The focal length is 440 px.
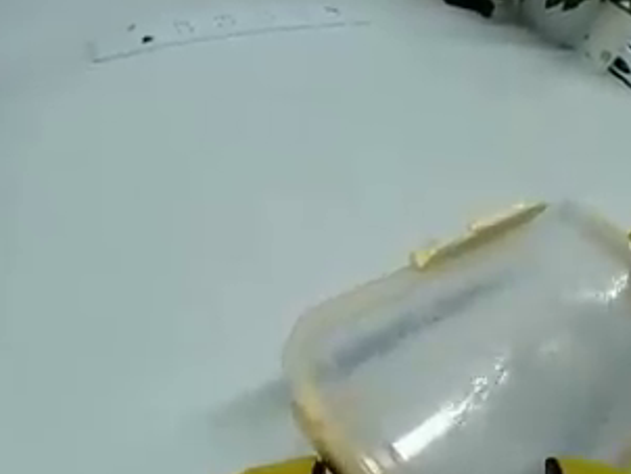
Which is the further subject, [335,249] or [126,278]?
[335,249]

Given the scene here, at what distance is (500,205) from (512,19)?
46.4 cm

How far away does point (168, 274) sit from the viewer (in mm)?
217

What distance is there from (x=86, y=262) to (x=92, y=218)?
0.029m

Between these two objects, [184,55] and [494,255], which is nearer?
[494,255]

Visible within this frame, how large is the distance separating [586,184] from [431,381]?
0.297m

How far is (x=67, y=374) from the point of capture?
0.574 ft

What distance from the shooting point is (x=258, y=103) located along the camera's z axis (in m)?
0.316

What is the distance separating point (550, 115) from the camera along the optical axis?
39.6 cm

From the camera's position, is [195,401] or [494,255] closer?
[494,255]

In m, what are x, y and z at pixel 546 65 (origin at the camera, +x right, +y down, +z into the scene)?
(0.283, -0.228, 0.484)

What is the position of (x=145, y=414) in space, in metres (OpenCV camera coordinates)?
(-0.078, 0.073, 0.171)

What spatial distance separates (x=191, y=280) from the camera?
21.6cm

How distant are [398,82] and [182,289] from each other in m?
0.261

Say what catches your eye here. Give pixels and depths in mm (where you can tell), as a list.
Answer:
- yellow latch (477, 234): 155 mm
- white table (49, 285)
- clear plastic container (477, 370)
- power strip (226, 24): 393 mm

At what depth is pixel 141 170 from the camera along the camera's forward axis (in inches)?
10.13

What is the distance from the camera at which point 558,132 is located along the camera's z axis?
1.235 ft

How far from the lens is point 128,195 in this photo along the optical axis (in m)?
0.245
